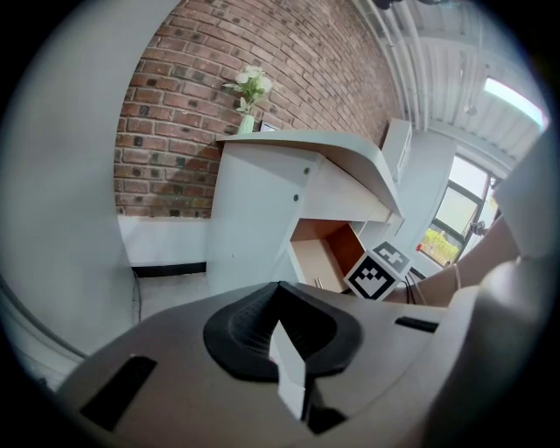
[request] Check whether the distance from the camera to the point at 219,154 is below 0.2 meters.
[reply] no
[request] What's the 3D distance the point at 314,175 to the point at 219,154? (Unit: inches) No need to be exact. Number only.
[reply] 21
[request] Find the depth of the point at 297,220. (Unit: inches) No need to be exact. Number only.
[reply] 6
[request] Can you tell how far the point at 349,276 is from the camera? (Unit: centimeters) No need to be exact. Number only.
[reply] 18
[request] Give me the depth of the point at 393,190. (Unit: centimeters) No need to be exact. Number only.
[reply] 15
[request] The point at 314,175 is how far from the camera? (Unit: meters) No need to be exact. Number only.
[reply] 0.14
